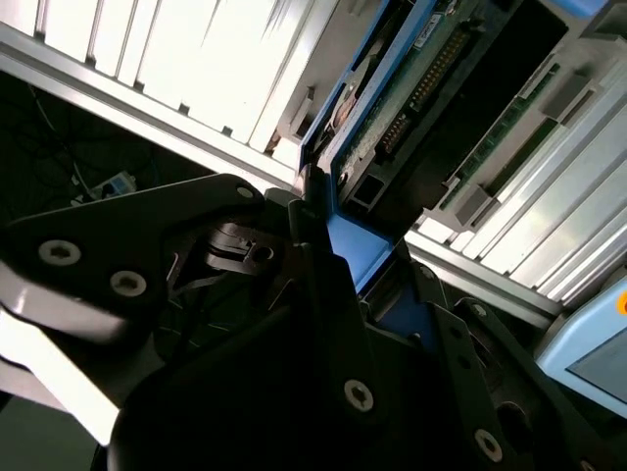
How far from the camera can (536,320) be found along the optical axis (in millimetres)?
443

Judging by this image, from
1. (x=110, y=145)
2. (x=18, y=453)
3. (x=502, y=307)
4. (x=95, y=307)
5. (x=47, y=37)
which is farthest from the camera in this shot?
(x=18, y=453)

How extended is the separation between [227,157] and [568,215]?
0.331 m

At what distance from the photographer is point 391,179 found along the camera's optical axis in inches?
4.87

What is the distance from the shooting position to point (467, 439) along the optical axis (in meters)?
0.067

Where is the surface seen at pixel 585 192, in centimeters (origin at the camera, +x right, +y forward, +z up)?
(25.8, 36.2, 3.9)

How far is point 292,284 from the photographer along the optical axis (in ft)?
0.304

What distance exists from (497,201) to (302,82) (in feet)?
0.640

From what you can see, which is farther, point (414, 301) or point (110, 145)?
point (110, 145)

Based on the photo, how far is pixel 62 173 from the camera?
1.252m

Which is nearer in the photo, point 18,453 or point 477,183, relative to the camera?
point 477,183

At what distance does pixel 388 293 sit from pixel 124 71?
0.299 m

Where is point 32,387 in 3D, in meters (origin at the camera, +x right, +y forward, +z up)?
(-0.056, 0.076, -0.031)

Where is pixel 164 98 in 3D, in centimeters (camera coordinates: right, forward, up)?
(-12.5, 32.5, 11.4)

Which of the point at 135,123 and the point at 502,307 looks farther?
the point at 502,307

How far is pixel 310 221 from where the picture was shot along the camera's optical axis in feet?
0.368

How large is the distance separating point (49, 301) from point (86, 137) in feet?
4.428

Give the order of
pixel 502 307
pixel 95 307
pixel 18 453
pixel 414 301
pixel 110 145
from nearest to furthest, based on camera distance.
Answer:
pixel 95 307, pixel 414 301, pixel 502 307, pixel 110 145, pixel 18 453

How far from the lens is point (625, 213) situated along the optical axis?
1.219 ft

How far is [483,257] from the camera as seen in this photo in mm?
402

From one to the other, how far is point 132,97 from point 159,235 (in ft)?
0.966

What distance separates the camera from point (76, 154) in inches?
48.16

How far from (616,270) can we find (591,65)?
0.222m
